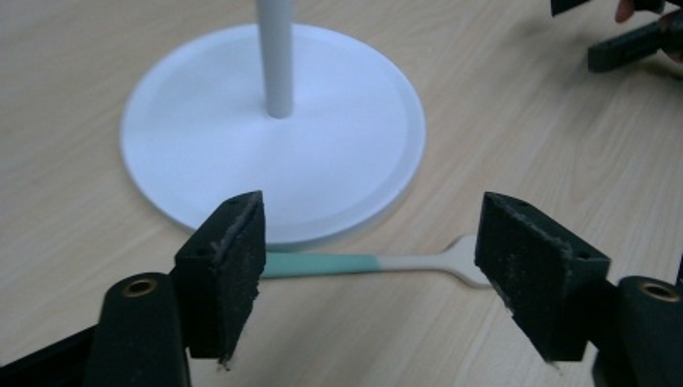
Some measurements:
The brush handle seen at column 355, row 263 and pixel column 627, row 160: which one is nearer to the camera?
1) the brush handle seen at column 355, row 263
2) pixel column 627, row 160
1

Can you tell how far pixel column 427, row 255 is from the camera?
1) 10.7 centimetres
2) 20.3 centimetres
2

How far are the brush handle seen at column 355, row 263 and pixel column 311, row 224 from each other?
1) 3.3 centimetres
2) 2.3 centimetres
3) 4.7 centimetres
1

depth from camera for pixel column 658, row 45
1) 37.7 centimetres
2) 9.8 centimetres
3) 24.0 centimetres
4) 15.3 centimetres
3

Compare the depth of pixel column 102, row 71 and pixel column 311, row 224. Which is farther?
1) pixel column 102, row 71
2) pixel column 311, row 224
1

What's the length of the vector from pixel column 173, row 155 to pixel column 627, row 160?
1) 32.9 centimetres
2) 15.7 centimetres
1

